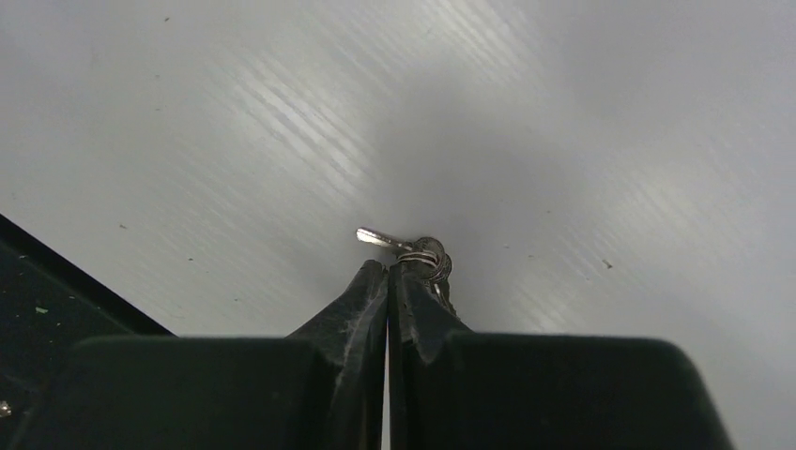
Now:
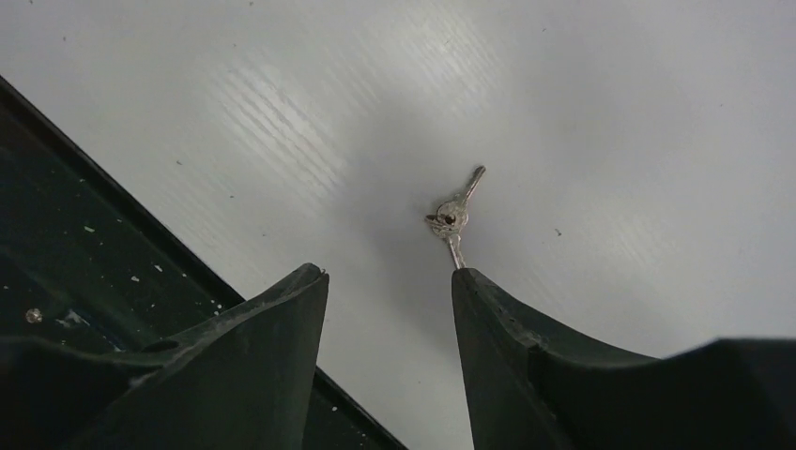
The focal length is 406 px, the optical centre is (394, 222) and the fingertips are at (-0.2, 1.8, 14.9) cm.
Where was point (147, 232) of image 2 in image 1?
[107, 306]
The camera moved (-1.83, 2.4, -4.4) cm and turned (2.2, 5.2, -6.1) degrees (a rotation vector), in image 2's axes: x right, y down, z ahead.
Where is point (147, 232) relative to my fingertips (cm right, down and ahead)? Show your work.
In image 1: (107, 306)
Lens distortion: small
Corrected for the turn = (107, 306) rotated by (-2.2, -5.2, 6.1) degrees = (36, 294)
Disparity in x = 36 - 147 = -111 px
Pixels from centre = 36 - 394 = -358 px
Depth = (focal length * move right - pixels from centre * move ahead) / disparity = (406 * (-1.83) - (-358) * (-4.4)) / (-111) = (-742.98 - 1575.2) / (-111) = -2318.18 / (-111) = 20.9 cm
Right of the camera ~ -12.9 cm
Down from the camera ~ 0.5 cm
From the fingertips = (right, down, depth) - fingertips = (-12.9, 0.5, 20.9) - (-0.2, 1.8, 14.9) = (-12.7, -1.3, 6.0) cm
Between the fingers? no
